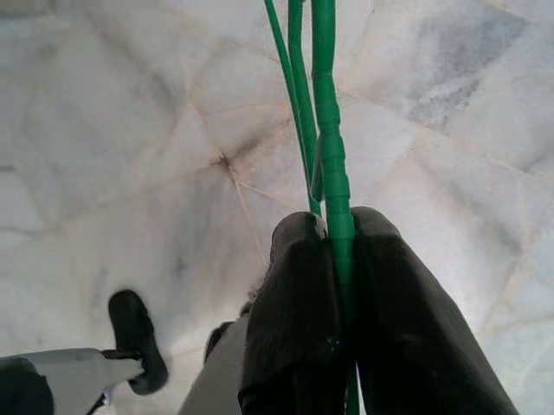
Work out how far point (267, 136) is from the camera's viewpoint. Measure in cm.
64.1 centimetres.
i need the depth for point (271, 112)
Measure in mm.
642 millimetres.
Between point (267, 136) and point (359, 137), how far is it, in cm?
16.6 centimetres.
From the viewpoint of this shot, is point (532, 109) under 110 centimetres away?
Yes.
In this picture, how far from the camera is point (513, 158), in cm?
60.7 centimetres.
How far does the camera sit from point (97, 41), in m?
0.680 metres.
